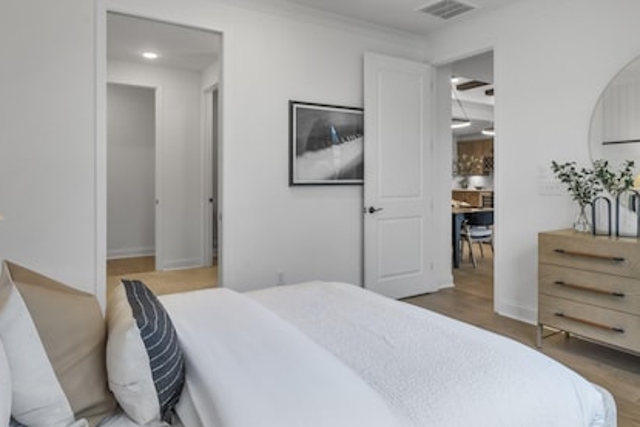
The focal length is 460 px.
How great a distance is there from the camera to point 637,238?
2.68m

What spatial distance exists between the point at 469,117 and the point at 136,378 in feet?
27.9

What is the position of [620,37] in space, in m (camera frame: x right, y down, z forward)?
(2.09, -1.22, 2.87)

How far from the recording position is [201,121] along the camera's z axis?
20.2 ft

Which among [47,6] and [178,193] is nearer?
[47,6]

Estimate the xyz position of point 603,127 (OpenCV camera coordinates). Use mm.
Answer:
(2021, -613, 3001)

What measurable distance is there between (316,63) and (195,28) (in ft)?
3.42

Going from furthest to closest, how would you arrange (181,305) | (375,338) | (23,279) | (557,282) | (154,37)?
(154,37)
(557,282)
(181,305)
(375,338)
(23,279)

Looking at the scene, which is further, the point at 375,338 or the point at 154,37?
the point at 154,37

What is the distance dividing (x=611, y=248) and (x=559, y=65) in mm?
1509

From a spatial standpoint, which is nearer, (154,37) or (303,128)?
(303,128)

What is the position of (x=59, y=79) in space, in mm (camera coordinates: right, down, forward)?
(-1655, -874, 3097)

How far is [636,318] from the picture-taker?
253 cm

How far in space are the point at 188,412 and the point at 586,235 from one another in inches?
107

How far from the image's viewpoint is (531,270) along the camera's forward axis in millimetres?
3573

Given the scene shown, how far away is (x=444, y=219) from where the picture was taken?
15.4 feet

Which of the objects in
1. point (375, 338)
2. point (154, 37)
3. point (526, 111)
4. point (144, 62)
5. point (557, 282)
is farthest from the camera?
point (144, 62)

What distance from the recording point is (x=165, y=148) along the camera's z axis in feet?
19.9

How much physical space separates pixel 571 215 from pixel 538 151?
56 cm

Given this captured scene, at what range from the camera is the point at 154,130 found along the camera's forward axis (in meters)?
6.40

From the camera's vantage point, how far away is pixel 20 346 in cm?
117

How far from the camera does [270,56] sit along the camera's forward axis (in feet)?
12.4

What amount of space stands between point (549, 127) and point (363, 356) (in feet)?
9.08
